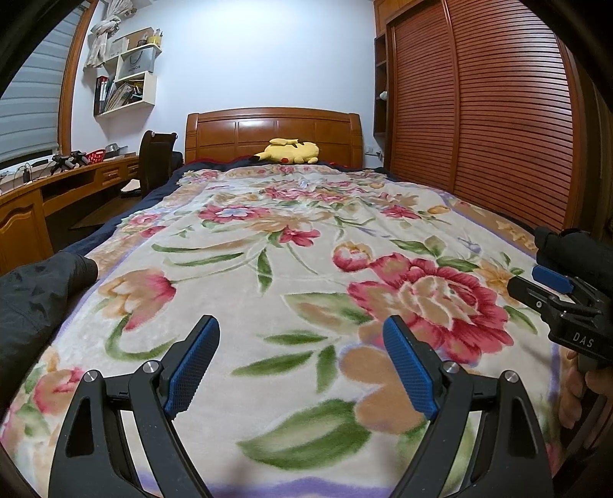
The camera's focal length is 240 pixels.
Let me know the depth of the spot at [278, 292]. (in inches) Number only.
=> 12.5
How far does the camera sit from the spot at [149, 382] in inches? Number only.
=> 2.3
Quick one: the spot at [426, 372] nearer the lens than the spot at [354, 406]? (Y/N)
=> Y
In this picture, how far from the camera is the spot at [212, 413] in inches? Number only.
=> 5.9
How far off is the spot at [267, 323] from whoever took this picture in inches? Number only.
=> 10.2
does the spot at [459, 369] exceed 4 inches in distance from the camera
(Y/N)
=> N
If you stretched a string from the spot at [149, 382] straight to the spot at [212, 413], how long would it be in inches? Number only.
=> 4.9
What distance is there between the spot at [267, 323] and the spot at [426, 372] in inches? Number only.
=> 8.4
